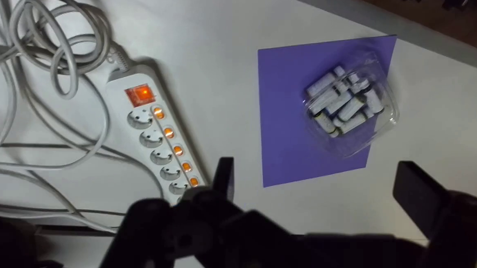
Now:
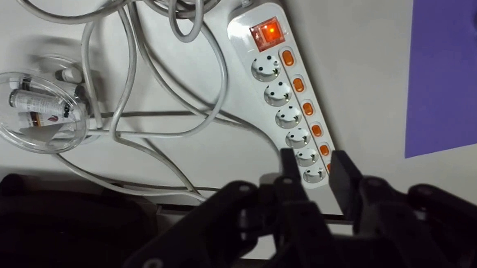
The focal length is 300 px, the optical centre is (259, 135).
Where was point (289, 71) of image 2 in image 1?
[161, 122]
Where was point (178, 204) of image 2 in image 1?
[59, 225]
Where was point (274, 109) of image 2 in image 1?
[149, 149]
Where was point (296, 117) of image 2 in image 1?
[170, 155]
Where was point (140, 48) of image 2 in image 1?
[21, 92]
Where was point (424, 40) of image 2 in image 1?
[269, 105]
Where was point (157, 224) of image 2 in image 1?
[35, 244]
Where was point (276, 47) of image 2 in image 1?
[149, 105]
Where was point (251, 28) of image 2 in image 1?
[126, 90]
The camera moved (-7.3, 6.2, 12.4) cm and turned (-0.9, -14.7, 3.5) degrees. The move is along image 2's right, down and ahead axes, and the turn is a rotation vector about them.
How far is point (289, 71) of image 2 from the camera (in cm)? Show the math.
Match in image 1: (161, 122)
Lens distortion: small
Without the rotation = (161, 122) rotated by (0.9, 14.7, -3.5) degrees = (240, 121)
Shift in y = 121 - 71 = 50 px
Pixels from centre = 121 - 135 = -14 px
Depth = (focal length * move down - pixels from centre * move ahead) / shift = (300 * 6.2 - (-14) * 12.4) / 50 = (1860 - (-173.6)) / 50 = 2033.6 / 50 = 40.7 cm
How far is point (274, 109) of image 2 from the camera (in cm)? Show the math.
Match in image 1: (149, 149)
Lens distortion: small
Without the rotation = (149, 149) rotated by (0.9, 14.7, -3.5) degrees = (231, 148)
Shift in x = 231 - 274 = -43 px
Pixels from centre = 231 - 259 = -28 px
Depth = (focal length * move right - pixels from centre * move ahead) / shift = (300 * (-7.3) - (-28) * 12.4) / (-43) = (-2190 - (-347.2)) / (-43) = -1842.8 / (-43) = 42.9 cm
